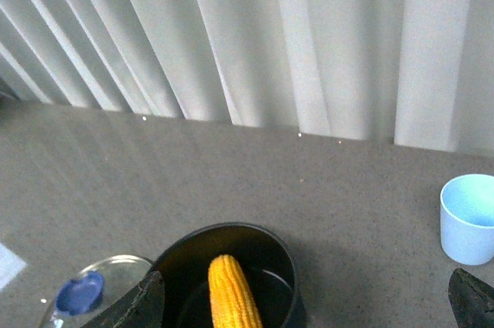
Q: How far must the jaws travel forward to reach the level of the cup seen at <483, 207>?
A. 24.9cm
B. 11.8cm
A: A. 24.9cm
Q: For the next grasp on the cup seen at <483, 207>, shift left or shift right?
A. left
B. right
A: B. right
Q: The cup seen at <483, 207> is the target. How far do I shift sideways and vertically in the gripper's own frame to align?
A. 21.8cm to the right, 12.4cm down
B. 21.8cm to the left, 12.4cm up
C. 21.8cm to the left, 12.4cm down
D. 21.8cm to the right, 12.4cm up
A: A. 21.8cm to the right, 12.4cm down
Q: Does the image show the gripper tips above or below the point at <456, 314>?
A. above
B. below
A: A. above
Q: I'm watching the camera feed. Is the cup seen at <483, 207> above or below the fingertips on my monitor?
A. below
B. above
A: B. above
